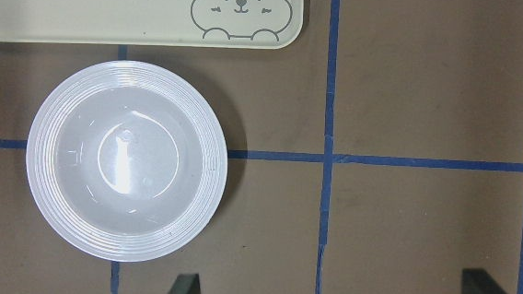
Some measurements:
Determine whether the plate at (127, 151) is wider than 40 cm. (Y/N) -> N.
How far away from the viewer does the plate at (127, 151) sit in centimetres? Leave out the unit. -> 49.8
